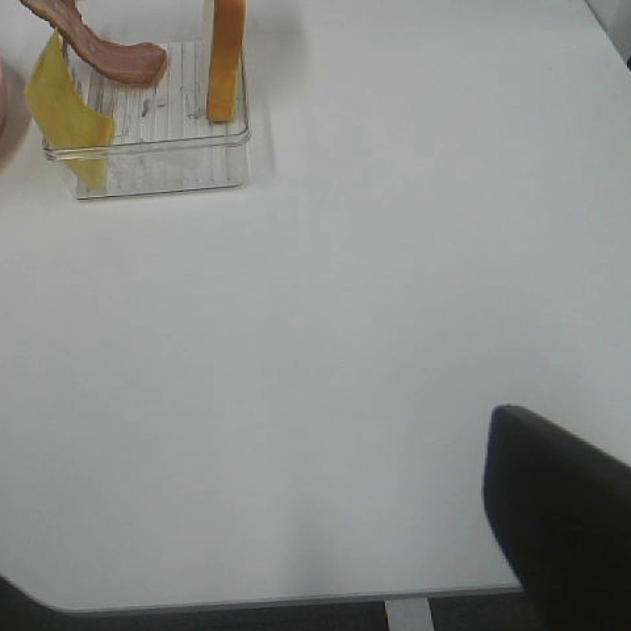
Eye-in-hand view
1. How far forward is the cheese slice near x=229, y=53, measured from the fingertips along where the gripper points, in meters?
about 0.36 m
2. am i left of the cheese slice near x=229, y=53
yep
